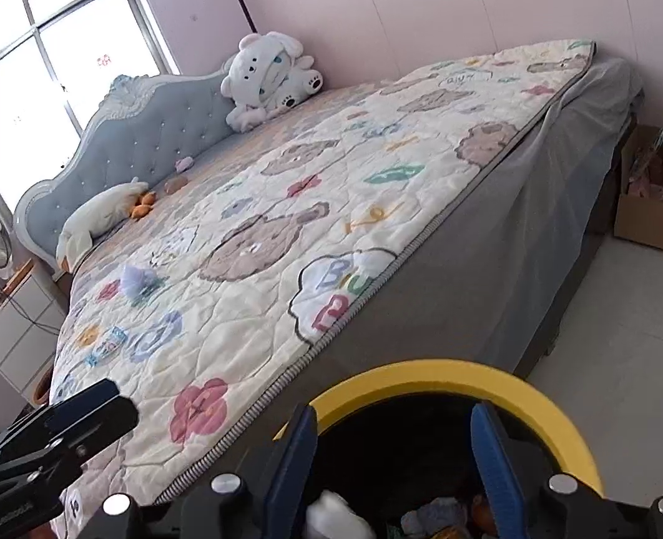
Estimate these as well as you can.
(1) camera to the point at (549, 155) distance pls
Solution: It's about 58.5 centimetres away.
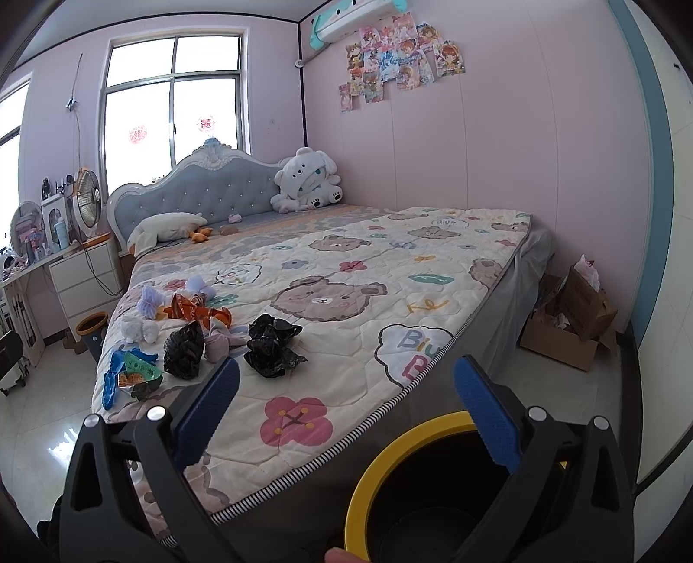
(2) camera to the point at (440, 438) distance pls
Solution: It's about 26.2 centimetres away.
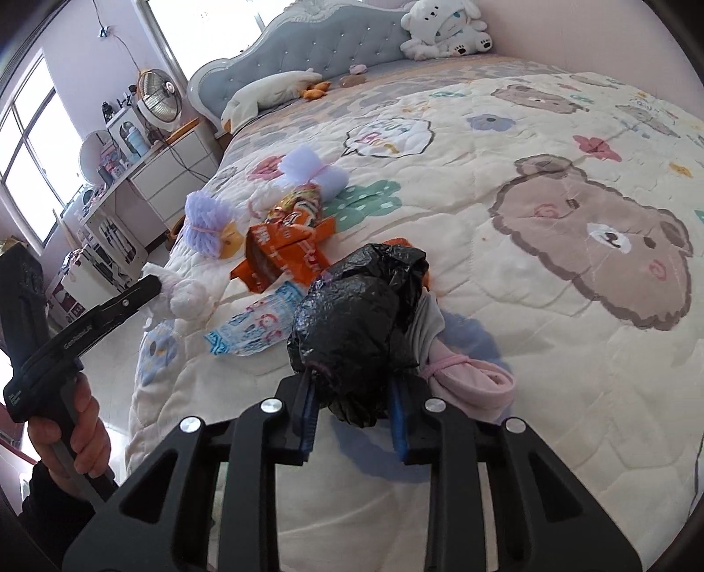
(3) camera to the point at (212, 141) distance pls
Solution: It's about 143.9 centimetres away.
